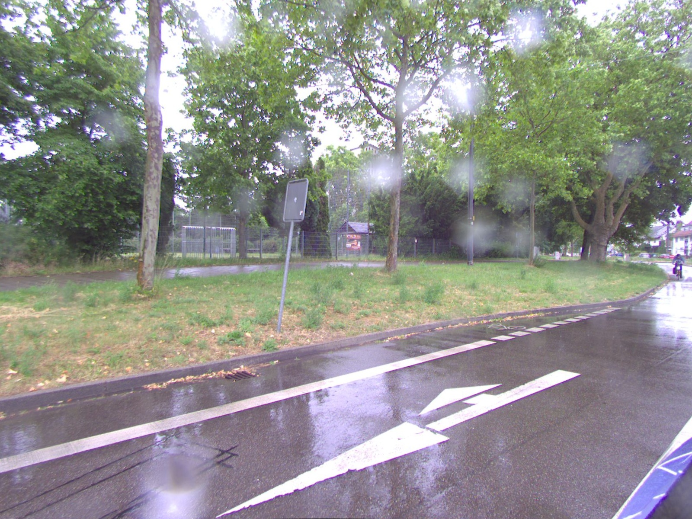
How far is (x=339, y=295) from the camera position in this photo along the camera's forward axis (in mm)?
9897

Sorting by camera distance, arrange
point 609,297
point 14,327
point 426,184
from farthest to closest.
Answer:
1. point 426,184
2. point 609,297
3. point 14,327

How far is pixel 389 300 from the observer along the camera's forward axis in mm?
10098

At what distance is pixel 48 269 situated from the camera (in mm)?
12599

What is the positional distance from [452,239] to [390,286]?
2215cm

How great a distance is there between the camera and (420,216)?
29.5m

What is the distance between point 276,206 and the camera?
66.4ft

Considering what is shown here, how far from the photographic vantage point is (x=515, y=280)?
15971mm

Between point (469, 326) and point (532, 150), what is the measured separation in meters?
14.6

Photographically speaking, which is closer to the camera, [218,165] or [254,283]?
[254,283]

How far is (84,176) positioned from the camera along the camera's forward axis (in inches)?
520

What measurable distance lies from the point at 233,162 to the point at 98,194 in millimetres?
7362

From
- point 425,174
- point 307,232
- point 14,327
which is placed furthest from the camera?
point 425,174

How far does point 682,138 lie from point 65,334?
1271 inches

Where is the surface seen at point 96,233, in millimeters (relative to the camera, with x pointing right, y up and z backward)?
(-8486, 844, -14218)

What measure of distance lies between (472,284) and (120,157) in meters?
12.6

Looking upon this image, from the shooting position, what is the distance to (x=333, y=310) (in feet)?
28.7

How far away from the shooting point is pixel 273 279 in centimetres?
1142

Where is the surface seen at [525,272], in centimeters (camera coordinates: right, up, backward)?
(737, -50, -1799)

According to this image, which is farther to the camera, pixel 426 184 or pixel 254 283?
pixel 426 184

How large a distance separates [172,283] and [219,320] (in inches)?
119

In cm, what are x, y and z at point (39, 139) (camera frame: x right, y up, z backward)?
(-985, 371, -1334)
